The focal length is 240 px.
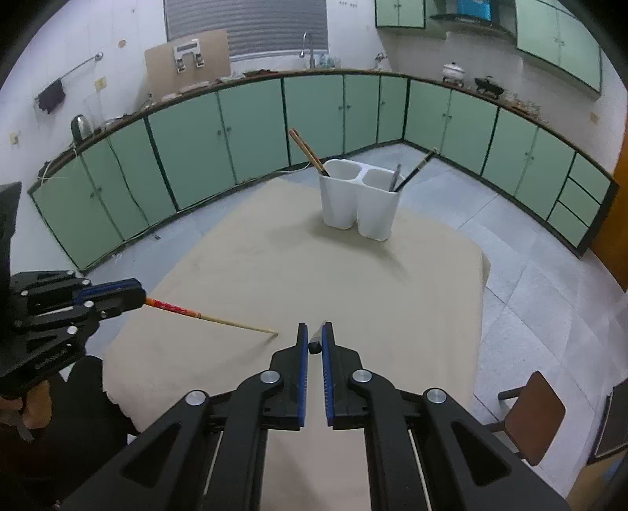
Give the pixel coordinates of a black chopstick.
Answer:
[314,345]

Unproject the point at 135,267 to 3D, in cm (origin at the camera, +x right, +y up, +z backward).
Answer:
(-106.0, 0.3, -115.0)

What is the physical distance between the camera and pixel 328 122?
62.41 inches

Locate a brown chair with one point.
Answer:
(534, 417)

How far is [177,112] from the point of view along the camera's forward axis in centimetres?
98.5

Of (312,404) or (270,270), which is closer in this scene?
(312,404)

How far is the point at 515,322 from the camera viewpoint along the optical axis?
0.824 m

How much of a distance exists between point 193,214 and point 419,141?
2.161 m

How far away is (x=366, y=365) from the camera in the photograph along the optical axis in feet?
0.998

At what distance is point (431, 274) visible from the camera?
1.321ft

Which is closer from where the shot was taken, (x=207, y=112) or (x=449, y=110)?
(x=207, y=112)

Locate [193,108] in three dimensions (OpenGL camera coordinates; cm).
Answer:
(-68.8, 91.1, -103.0)

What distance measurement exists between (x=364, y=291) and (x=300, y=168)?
63.07 inches

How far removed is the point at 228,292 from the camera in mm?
393

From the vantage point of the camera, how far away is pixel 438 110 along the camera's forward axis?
164.3cm

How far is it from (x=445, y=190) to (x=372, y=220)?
1512 millimetres

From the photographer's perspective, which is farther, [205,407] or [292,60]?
[292,60]

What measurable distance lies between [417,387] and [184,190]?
1572mm

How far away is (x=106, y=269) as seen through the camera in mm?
1148
